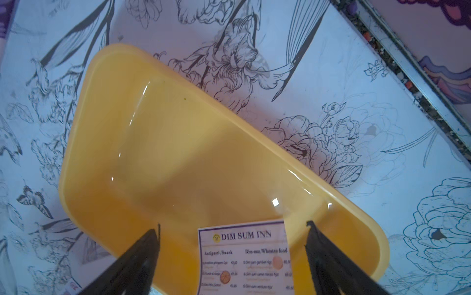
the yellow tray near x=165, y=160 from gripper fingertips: 19.3 cm
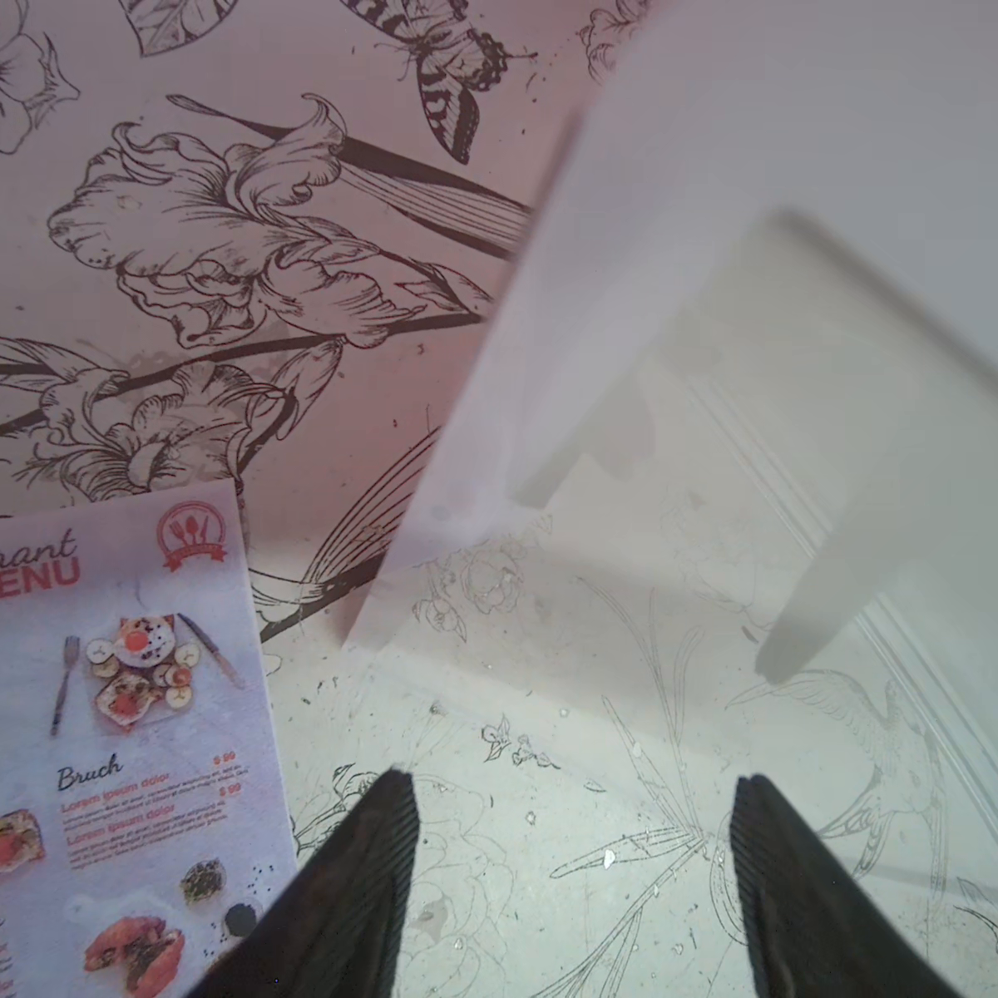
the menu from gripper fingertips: 18.8 cm
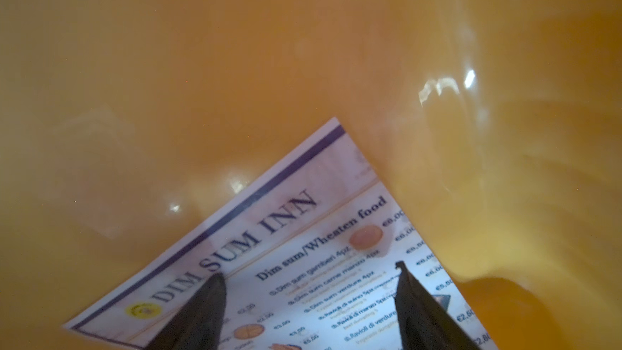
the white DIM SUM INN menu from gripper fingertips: 1.8 cm
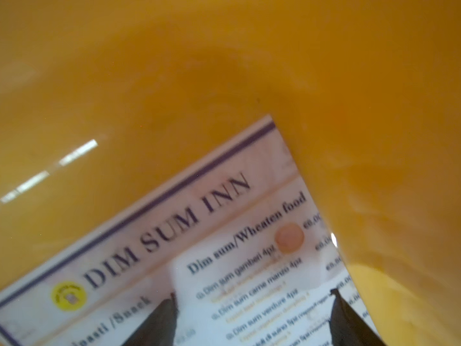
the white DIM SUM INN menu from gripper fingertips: 3.3 cm
